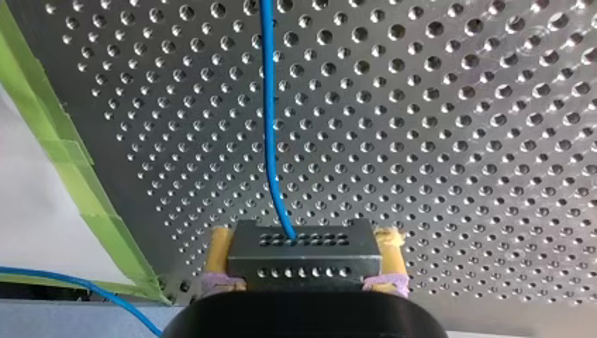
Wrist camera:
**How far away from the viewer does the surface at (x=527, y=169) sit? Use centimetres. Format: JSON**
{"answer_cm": 28.2}

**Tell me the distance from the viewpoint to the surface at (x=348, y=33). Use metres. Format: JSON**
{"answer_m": 0.238}

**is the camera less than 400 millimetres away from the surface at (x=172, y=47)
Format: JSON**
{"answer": true}

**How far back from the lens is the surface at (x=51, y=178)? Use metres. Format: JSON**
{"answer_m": 0.382}

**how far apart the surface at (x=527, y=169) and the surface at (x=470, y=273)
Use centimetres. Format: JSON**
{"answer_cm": 12.2}

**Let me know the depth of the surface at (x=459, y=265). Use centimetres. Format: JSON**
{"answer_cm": 36.2}

